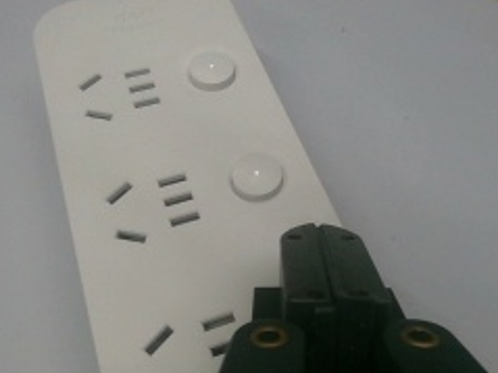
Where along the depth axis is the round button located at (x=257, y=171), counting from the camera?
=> About 12.4 centimetres.
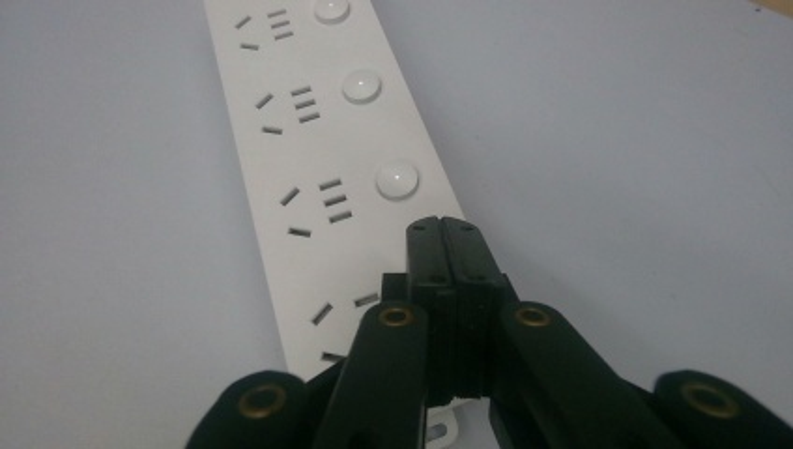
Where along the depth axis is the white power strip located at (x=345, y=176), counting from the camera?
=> About 14.0 centimetres.
